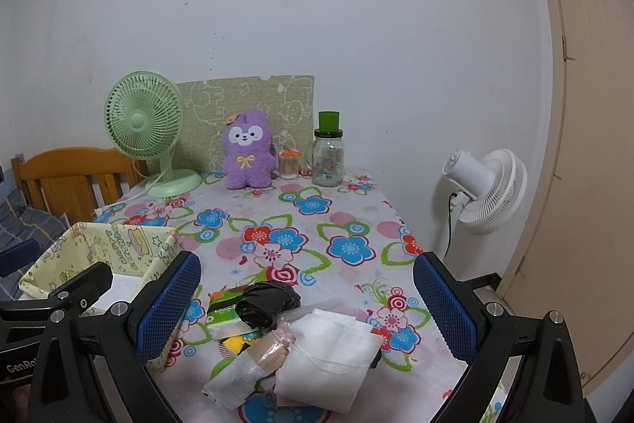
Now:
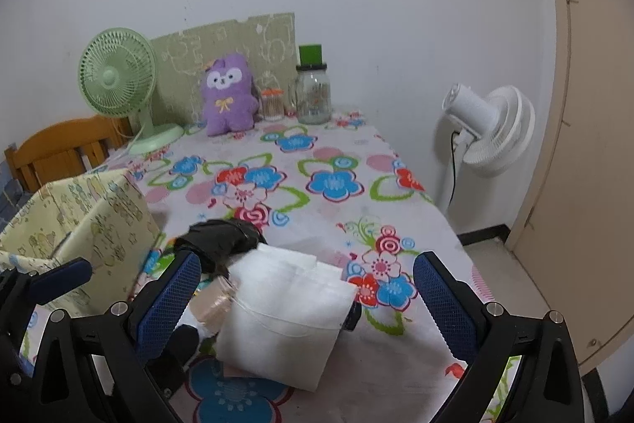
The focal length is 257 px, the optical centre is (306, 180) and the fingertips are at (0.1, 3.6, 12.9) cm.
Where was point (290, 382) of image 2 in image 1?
[331, 407]
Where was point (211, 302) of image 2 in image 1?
[267, 349]
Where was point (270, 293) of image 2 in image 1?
[325, 344]
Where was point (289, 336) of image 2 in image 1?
[335, 373]
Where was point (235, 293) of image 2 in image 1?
[293, 343]
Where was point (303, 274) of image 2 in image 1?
[348, 330]
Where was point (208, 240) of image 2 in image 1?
[268, 303]
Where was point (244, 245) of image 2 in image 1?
[289, 305]
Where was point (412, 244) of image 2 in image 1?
[416, 302]
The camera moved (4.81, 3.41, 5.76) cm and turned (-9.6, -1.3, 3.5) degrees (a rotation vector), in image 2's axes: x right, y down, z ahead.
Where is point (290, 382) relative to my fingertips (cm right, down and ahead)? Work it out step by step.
Same point in image 1: (331, 407)
Lens distortion: too large to triangulate
Depth ~ 13.3 cm
Right of the camera ~ -1.1 cm
Down from the camera ~ 13.5 cm
Offset = (right, down, depth) - fingertips = (-1.1, 13.5, 13.3) - (0.1, 3.6, 12.9) = (-1.2, 9.9, 0.4) cm
Between the fingers? no
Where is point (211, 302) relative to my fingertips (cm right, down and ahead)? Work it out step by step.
Same point in image 1: (267, 349)
Lens distortion: too large to triangulate
Depth ~ 16.5 cm
Right of the camera ~ -7.0 cm
Down from the camera ~ 9.0 cm
Offset = (right, down, depth) - fingertips = (-7.0, 9.0, 16.5) - (0.1, 3.6, 12.9) = (-7.1, 5.4, 3.6) cm
Between the fingers? no
